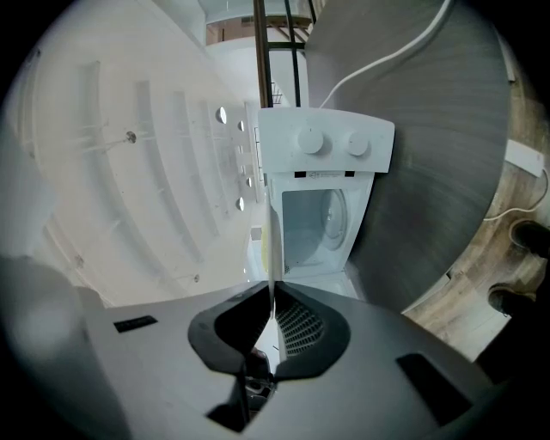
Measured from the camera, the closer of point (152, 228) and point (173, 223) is point (152, 228).
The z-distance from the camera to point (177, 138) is 3.00 metres.
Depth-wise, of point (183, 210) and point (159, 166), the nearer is point (159, 166).
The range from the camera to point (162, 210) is 2.74 metres.
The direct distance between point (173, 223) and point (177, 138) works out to 2.53 metres.
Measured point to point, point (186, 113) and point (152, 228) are 3.79 metres apart.
